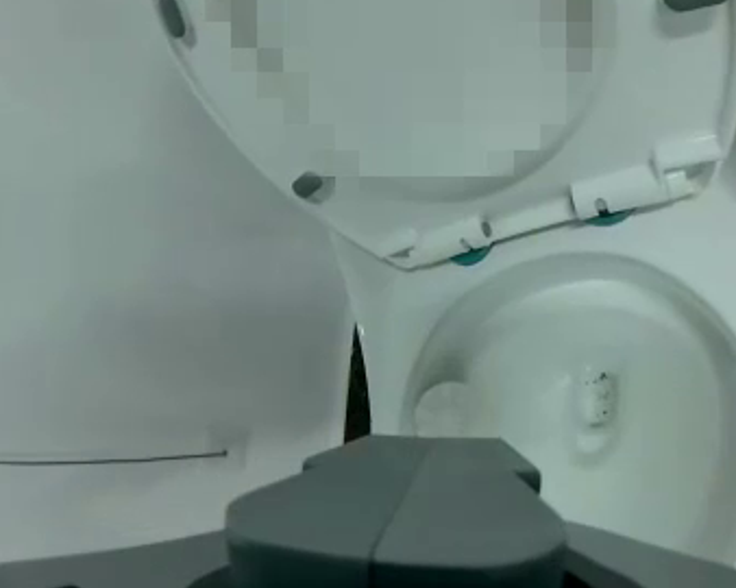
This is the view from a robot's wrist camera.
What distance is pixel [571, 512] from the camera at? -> 10.8 inches
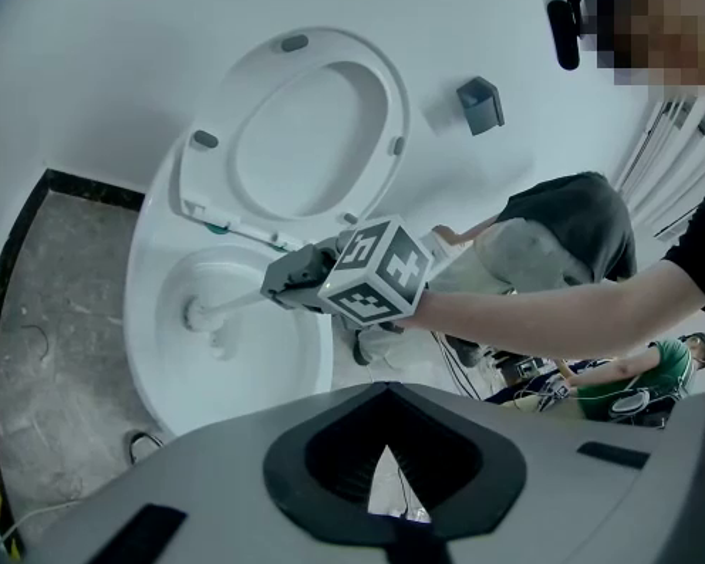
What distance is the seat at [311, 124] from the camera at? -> 13.0 inches
